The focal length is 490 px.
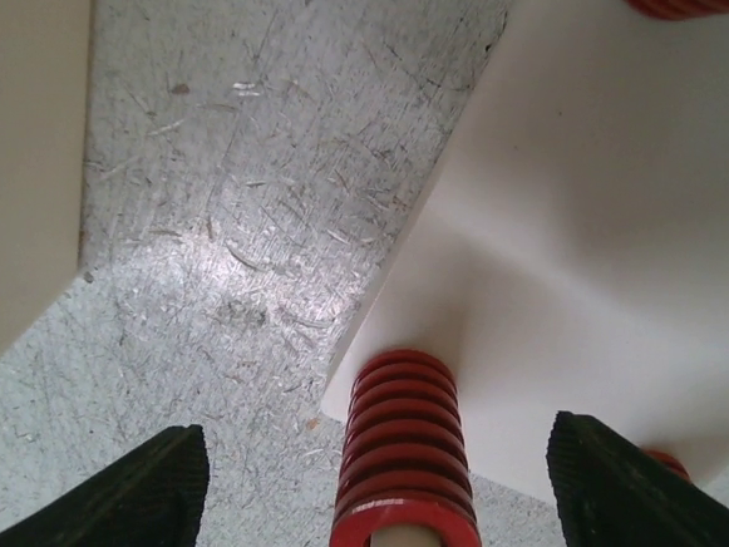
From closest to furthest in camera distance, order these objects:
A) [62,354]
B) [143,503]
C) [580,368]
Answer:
[143,503] < [580,368] < [62,354]

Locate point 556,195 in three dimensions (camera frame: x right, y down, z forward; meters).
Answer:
(0.050, -0.020, 0.127)

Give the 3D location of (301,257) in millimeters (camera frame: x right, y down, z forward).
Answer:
(-18, -5, 142)

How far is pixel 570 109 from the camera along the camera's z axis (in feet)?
0.394

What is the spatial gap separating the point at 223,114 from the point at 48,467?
15.4 cm

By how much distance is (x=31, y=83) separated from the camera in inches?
3.87

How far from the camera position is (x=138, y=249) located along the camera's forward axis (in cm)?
14.3

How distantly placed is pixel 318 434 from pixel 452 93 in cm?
11.8

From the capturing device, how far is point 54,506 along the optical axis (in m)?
0.062

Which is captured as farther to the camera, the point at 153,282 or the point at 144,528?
the point at 153,282

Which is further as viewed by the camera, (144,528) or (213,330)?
(213,330)

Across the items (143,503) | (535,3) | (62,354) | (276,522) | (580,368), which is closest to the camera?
(143,503)

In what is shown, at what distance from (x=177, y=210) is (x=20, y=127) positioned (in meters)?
0.044

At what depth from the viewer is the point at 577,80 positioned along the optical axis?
0.118 meters

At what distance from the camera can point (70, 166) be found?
0.123 metres

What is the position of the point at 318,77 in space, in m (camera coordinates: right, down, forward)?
(-0.012, -0.049, 0.121)

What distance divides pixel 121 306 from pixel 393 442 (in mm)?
98

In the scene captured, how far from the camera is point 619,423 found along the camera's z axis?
0.464 feet

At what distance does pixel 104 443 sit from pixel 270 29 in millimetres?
154

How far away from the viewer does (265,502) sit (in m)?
0.185

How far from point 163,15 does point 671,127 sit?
0.128m

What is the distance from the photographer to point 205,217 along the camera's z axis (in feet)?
0.453

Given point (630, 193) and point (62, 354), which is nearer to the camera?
point (630, 193)
